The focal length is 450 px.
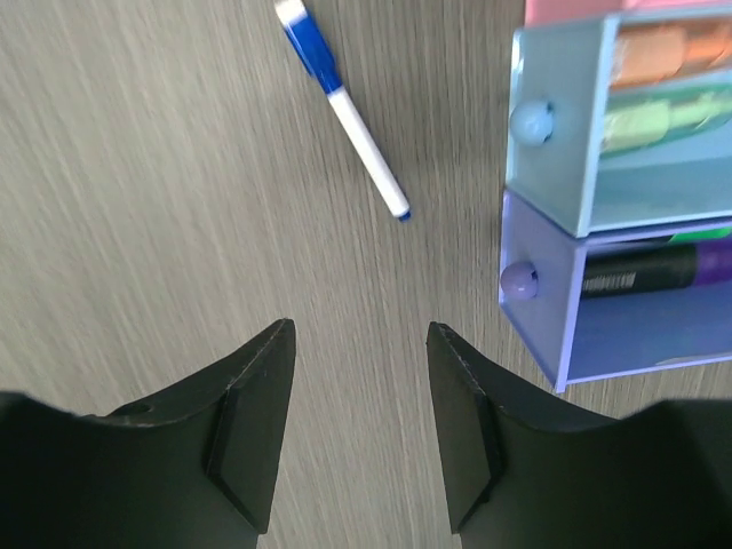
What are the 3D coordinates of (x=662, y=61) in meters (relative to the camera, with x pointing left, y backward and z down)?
(-0.133, -0.200, -0.096)

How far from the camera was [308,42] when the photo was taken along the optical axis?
0.188 meters

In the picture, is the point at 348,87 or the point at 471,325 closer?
the point at 348,87

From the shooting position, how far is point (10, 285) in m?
0.233

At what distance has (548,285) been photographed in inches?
7.83

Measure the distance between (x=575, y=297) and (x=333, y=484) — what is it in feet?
0.755

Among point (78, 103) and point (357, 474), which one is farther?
point (357, 474)

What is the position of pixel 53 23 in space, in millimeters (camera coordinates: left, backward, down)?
(132, -186, -105)

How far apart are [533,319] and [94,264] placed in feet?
0.747

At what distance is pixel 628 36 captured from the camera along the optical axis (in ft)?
0.647

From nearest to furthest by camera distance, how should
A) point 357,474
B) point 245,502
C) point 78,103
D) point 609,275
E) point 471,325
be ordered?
1. point 245,502
2. point 78,103
3. point 609,275
4. point 471,325
5. point 357,474

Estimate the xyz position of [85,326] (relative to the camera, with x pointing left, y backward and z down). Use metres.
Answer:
(0.158, -0.248, 0.029)

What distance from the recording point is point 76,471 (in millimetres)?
43

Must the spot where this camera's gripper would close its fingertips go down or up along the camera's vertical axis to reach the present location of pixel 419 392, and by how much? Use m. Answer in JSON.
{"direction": "down", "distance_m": 0.060}

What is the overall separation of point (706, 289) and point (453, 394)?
9.12 inches

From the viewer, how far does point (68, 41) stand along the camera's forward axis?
18.9 centimetres

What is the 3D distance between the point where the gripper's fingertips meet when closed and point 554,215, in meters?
0.098

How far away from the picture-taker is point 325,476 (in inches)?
12.54

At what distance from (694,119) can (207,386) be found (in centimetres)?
24.9

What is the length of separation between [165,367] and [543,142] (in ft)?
0.780

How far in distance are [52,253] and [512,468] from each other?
0.822ft

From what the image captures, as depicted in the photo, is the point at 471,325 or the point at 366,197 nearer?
the point at 366,197

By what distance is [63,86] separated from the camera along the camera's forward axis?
0.196 meters

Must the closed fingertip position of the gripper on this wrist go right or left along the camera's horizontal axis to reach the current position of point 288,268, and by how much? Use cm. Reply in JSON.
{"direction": "left", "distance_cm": 4.0}

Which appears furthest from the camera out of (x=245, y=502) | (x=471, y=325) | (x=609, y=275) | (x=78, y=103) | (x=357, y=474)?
(x=357, y=474)

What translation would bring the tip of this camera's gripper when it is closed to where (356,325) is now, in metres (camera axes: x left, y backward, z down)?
(0.004, -0.116, 0.012)

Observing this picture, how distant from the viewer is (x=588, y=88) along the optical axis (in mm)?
151
